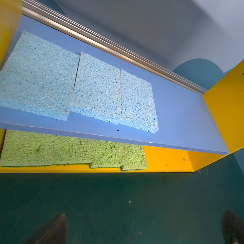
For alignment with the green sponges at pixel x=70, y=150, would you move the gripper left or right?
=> Left, judging by the image.
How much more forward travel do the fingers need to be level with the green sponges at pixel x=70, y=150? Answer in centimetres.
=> About 18.4 centimetres, forward only.
